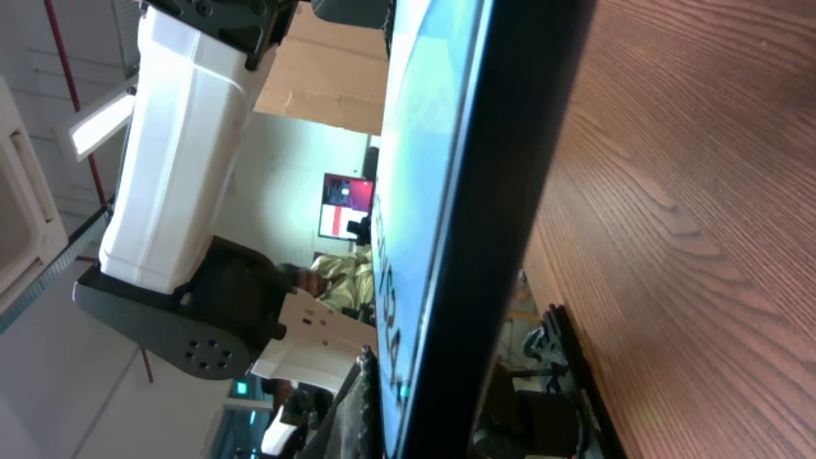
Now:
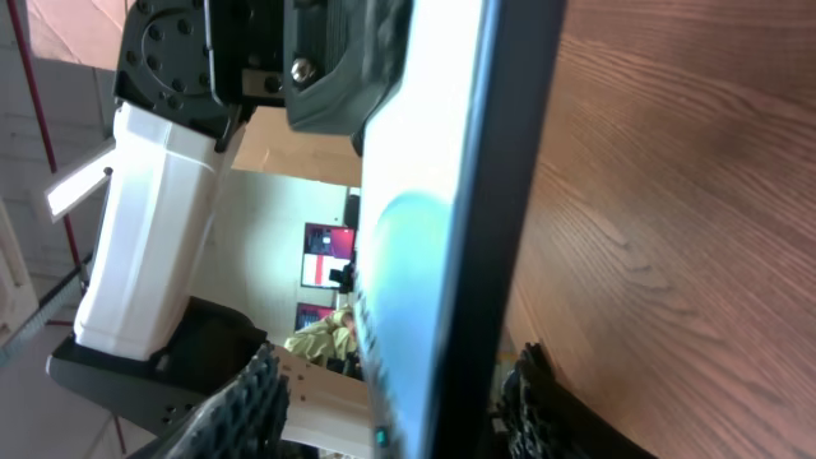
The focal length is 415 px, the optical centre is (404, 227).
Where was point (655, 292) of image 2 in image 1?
[703, 260]
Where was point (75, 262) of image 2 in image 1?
[101, 201]
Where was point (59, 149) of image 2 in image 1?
[82, 88]
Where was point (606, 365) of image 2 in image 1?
[637, 331]
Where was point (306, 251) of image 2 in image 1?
[325, 202]
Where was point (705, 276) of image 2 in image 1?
[766, 244]
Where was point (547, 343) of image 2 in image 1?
[573, 305]
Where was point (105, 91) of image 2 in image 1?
[124, 22]
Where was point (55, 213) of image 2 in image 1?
[80, 152]
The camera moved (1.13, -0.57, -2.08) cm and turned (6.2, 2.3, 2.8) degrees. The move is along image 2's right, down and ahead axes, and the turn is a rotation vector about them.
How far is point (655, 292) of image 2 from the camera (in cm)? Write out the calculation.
Same point in image 1: (703, 260)
Lens distortion: small
With the camera's turn undone = (703, 260) rotated by (-6.2, -2.3, -2.8) degrees = (684, 290)
Disparity in x = 684 − 655 = 29 px
Pixels from centre = 684 − 404 = 280 px
Depth = (focal length × move right − pixels from centre × move ahead) ÷ disparity = (415 × 1.13 − 280 × (-2.08)) ÷ 29 = (468.95 − (-582.4)) ÷ 29 = 1051.35 ÷ 29 = 36.3 cm
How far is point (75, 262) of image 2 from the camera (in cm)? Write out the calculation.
Same point in image 1: (101, 201)
Lens distortion: small
With the camera's turn undone = (101, 201) rotated by (-6.2, -2.3, -2.8) degrees = (75, 262)
Disparity in x = 75 − 75 = 0 px, too small to triangulate
Depth by eye ≈ 373.7 cm
